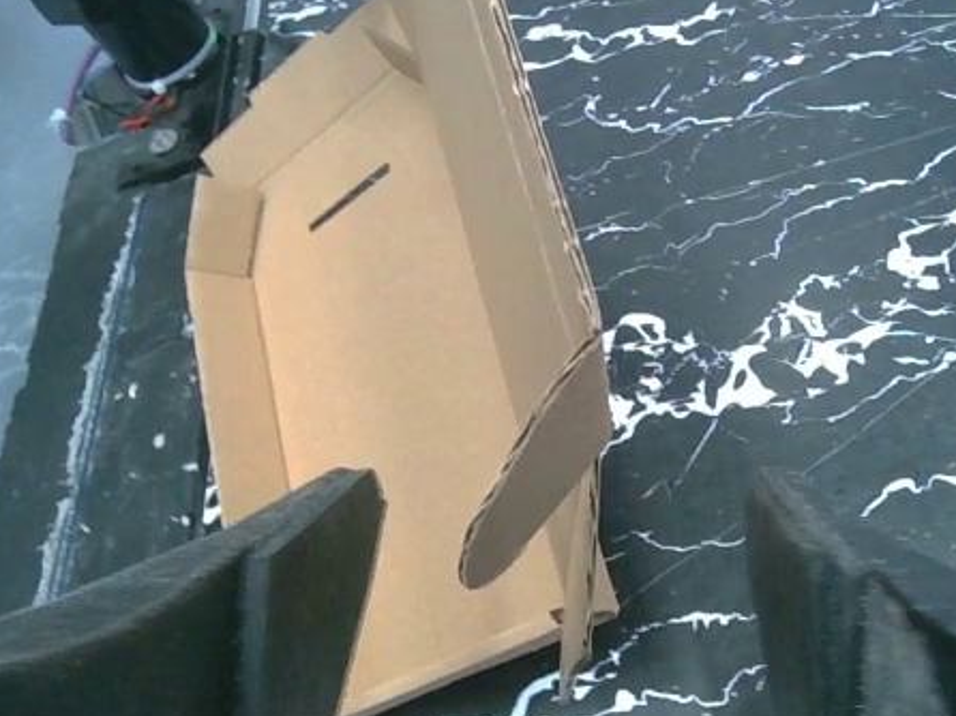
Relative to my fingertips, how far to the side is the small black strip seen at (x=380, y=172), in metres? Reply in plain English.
The sideways correction needed to align the end effector with the small black strip seen at (x=380, y=172) is 0.077 m left.
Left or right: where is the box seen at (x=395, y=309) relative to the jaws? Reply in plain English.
Compared with the jaws, the box seen at (x=395, y=309) is off to the left.
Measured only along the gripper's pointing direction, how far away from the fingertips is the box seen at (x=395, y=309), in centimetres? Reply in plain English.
Along the tool axis, the box seen at (x=395, y=309) sits beyond the tool tip by 15.1 cm.
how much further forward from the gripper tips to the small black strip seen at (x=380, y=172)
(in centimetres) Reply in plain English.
Along the gripper's pointing direction, the small black strip seen at (x=380, y=172) lies ahead of the fingertips by 20.6 cm.
